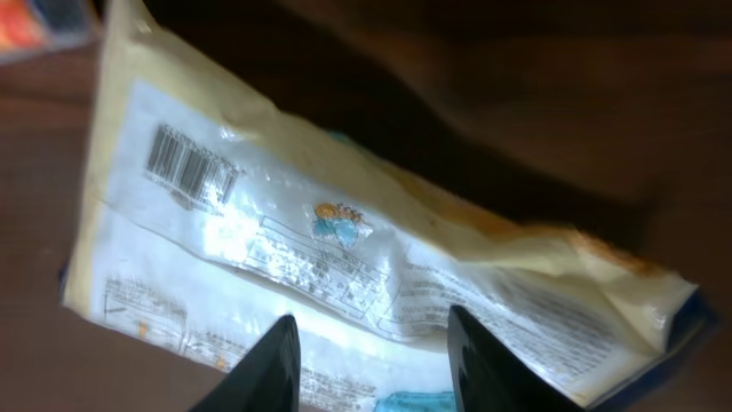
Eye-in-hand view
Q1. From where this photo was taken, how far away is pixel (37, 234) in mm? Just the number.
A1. 164

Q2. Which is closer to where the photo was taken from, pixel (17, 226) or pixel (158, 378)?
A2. pixel (17, 226)

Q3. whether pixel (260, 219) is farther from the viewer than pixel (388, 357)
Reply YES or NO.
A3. NO

